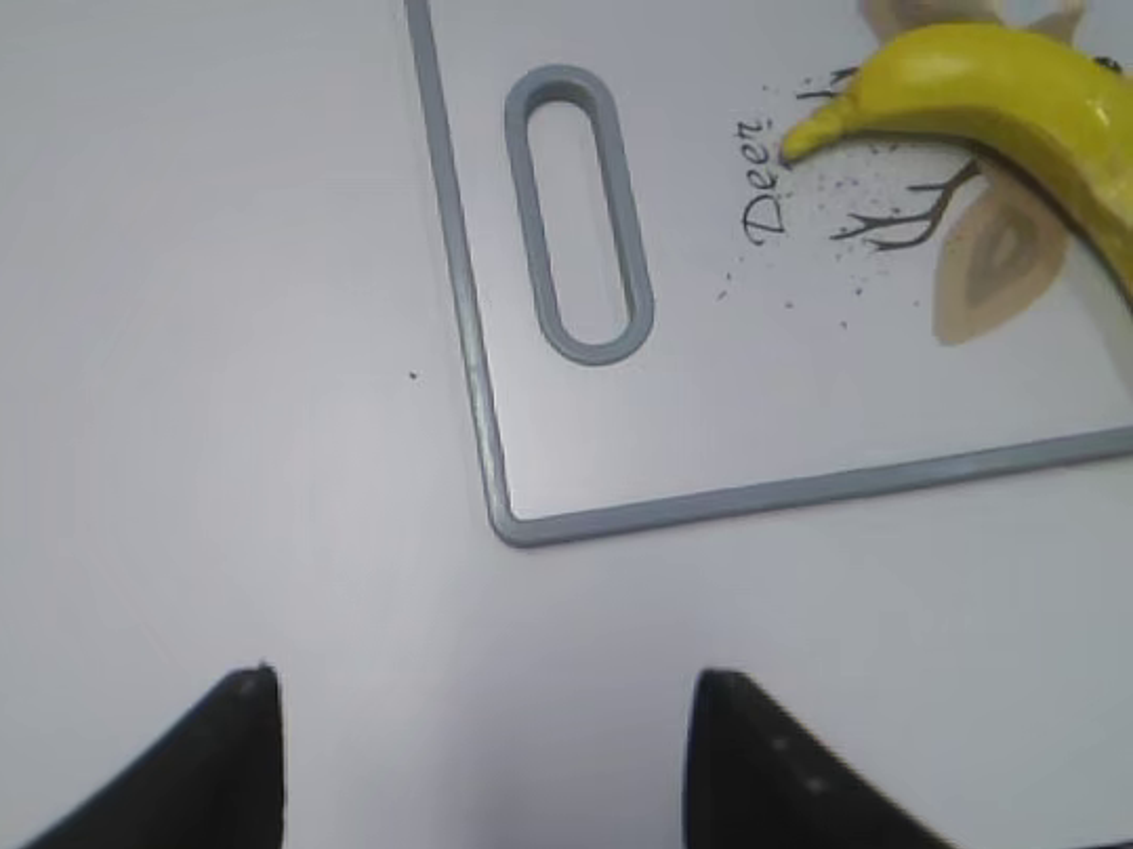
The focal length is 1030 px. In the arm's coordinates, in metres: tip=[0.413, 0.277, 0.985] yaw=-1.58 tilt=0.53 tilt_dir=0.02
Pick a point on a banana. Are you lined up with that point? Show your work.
Banana: at (1018, 93)
Going straight down, the gripper lands at: (485, 689)
Offset right in the image ≈ 0.169 m
Offset up in the image ≈ 0.190 m
Image right, in the arm's axes = (cos(yaw), sin(yaw)) = (cos(-1.58), sin(-1.58)) = (-0.009, -1.000)
Image up, in the arm's axes = (-sin(yaw), cos(yaw)) = (1.000, -0.009)
Move = offset right · image right + offset up · image up = 0.169 · (-0.009, -1.000) + 0.190 · (1.000, -0.009) = (0.188, -0.171) m
Goal = tip + move = (0.413, 0.277) + (0.188, -0.171) = (0.601, 0.106) m
Length of the move = √(0.188² + (-0.171)²) = 0.254 m
Lined up (within 0.02 m)? 0.254 ≥ 0.02, so no
